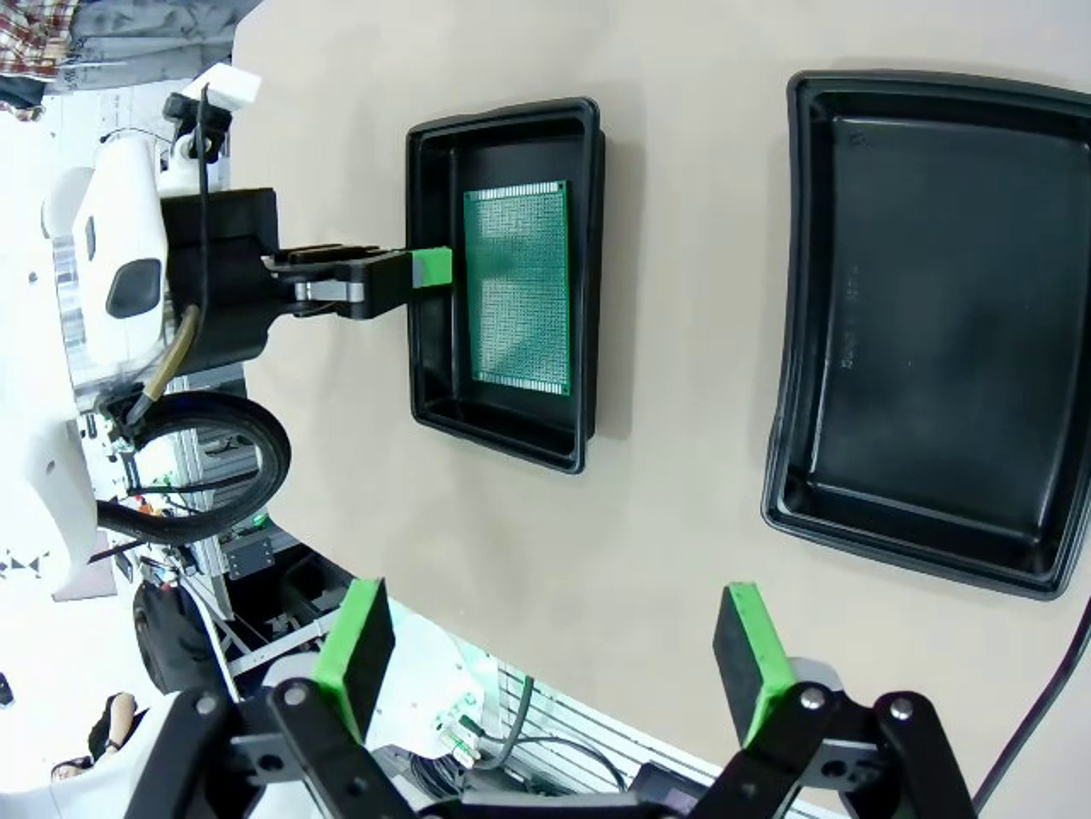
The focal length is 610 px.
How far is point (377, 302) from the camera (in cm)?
28.4
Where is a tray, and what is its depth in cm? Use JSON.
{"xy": [929, 451], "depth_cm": 22.5}
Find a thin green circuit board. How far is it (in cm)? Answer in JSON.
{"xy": [517, 226], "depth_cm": 34.1}
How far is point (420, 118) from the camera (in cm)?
37.1
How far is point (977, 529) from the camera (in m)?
0.211
